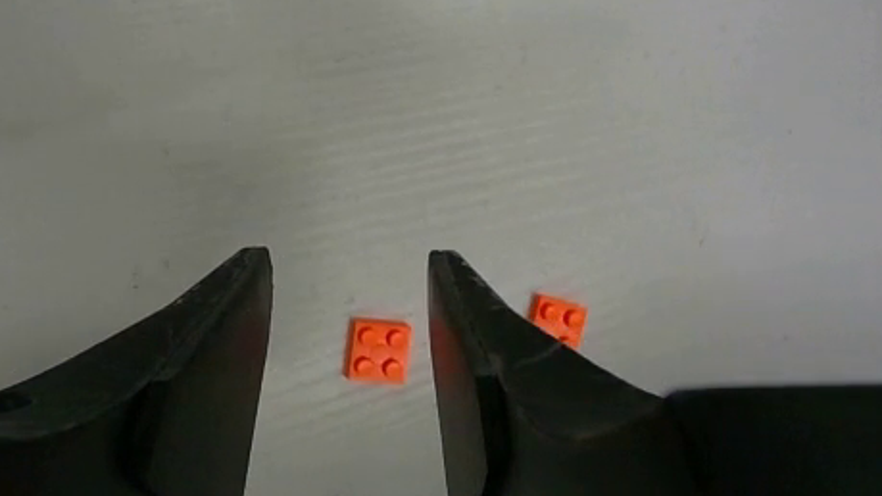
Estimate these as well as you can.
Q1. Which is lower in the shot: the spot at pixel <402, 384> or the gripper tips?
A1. the spot at pixel <402, 384>

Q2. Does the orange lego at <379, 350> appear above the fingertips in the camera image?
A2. no

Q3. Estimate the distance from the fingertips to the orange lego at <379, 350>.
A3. 2.4 inches

